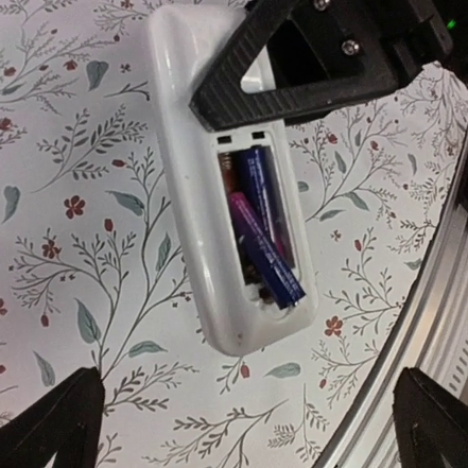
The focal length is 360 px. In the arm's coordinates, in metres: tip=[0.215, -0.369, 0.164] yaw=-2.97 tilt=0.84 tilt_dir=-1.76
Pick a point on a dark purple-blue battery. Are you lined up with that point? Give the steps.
Dark purple-blue battery: at (275, 272)
Where the gripper would land, going straight down: (162, 354)
Gap right in the image ≈ 0.014 m
Gap up in the image ≈ 0.038 m
Image right, in the arm's axes = (cos(yaw), sin(yaw)) = (cos(-2.97), sin(-2.97)) = (-0.985, -0.171)
Image up, in the arm's axes = (-sin(yaw), cos(yaw)) = (0.171, -0.985)
Move = gap right * image right + gap up * image up = 0.014 * (-0.985, -0.171) + 0.038 * (0.171, -0.985) = (-0.007, -0.040) m
Target = tip + move = (0.215, -0.369) + (-0.007, -0.040) = (0.208, -0.409) m
Distance to move = sqrt((-0.007)^2 + (-0.040)^2) = 0.041 m
Lined up (within 0.02 m)? 0.041 >= 0.02, so no
